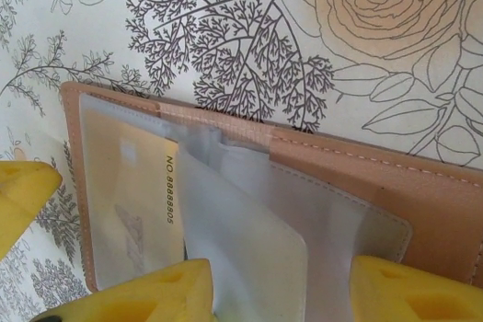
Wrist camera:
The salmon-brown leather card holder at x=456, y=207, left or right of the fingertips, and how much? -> 4.0 centimeters right
